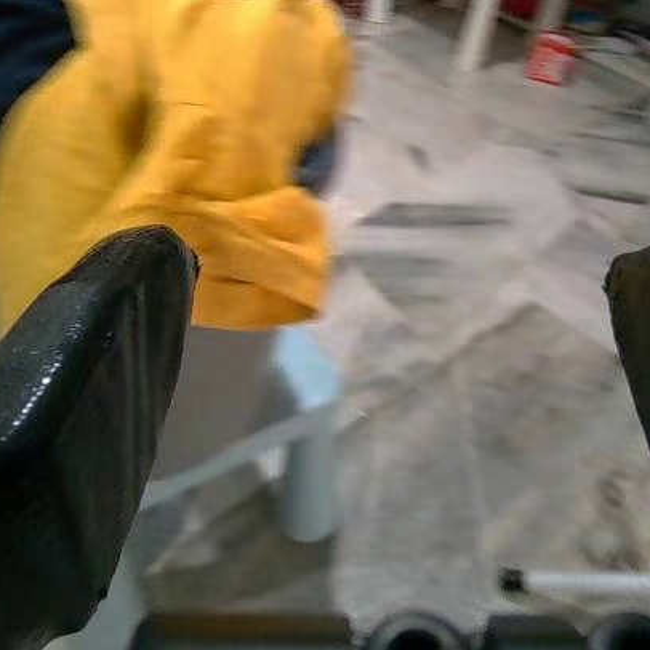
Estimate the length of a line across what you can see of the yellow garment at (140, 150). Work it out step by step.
Actual size ≈ 14.9 cm
Endpoints: (0, 136), (294, 167)
Apparent size = √((294 - 0)² + (167 - 136)²) = 296 px
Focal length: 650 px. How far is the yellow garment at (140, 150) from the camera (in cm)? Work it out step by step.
Depth = focal length · actual size / apparent size = 650 · 14.9 / 296 = 32.7 cm
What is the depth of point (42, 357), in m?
0.063
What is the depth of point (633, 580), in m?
0.813
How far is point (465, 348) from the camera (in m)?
1.169
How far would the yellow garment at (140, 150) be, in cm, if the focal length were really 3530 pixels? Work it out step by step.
Depth = focal length · actual size / apparent size = 3530 · 14.9 / 296 = 177.7 cm
